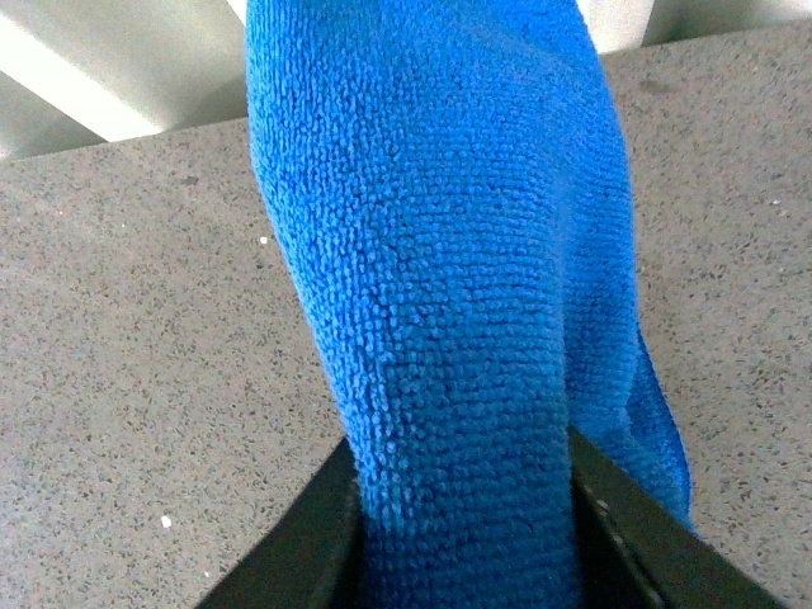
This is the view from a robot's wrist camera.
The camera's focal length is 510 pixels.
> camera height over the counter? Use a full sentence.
The camera is 9.7 inches above the counter.
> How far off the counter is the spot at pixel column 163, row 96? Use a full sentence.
Relative to the counter, the height of the spot at pixel column 163, row 96 is 0.6 inches.
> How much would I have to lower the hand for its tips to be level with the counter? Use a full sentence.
The fingertips are 5.7 inches off the counter.
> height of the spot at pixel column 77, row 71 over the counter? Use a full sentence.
Measured up from the counter, the spot at pixel column 77, row 71 is at 2.5 inches.
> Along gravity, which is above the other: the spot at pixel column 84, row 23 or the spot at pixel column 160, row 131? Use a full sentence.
Of the spot at pixel column 84, row 23 and the spot at pixel column 160, row 131, the spot at pixel column 84, row 23 is higher.
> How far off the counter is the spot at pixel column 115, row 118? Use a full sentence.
The spot at pixel column 115, row 118 is 0.7 inches above the counter.
